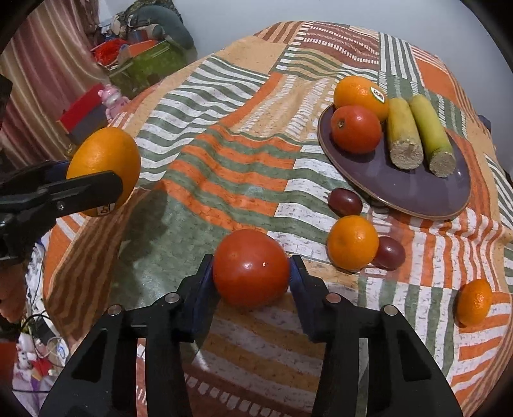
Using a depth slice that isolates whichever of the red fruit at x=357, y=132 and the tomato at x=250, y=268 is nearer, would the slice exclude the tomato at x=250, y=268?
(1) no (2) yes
(1) no

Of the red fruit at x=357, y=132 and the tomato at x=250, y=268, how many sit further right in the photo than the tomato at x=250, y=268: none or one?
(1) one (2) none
(1) one

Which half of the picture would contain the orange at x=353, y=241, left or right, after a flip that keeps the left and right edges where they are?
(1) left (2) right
(2) right

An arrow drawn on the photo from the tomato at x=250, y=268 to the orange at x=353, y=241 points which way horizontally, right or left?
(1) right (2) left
(1) right

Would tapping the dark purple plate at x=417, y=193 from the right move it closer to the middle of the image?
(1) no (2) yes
(2) yes

